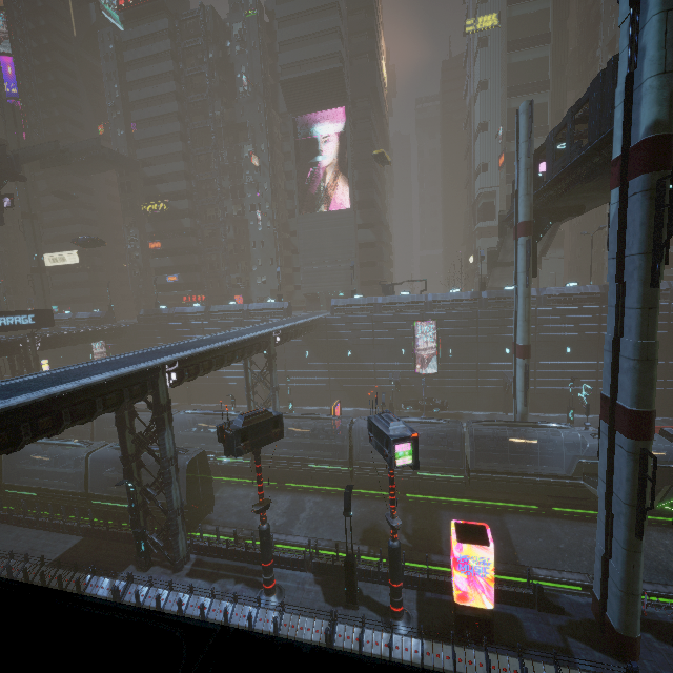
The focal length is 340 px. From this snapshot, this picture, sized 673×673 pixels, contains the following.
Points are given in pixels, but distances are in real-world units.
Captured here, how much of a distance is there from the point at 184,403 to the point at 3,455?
2448 cm

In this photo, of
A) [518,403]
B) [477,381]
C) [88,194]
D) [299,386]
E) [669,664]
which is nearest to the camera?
[669,664]

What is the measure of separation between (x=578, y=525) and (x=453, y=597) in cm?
1284

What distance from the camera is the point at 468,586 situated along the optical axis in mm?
15609

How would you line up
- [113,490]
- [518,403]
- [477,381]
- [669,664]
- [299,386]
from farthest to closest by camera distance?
[299,386] → [477,381] → [518,403] → [113,490] → [669,664]

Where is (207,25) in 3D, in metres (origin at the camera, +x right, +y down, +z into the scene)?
(-20.62, -49.75, 53.88)

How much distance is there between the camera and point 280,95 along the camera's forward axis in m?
54.1

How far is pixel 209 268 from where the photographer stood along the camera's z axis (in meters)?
60.0

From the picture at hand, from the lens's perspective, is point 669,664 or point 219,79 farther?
point 219,79

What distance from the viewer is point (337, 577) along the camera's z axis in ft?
58.3

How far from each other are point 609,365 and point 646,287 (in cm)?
338

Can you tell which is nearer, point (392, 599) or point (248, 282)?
point (392, 599)

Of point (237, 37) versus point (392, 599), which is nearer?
point (392, 599)

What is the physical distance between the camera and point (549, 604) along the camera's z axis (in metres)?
15.2

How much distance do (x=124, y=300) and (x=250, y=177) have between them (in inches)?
1623

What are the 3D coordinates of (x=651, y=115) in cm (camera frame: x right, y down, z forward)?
(994, -698, 1062)

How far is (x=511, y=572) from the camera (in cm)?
1789

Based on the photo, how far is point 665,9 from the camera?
10.2m

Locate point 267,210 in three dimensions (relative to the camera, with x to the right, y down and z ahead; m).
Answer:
(-11.40, -20.81, 55.72)

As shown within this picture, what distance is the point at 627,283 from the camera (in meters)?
12.0

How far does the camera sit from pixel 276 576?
59.3 feet

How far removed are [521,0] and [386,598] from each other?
232 feet

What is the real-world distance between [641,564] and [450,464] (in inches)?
530
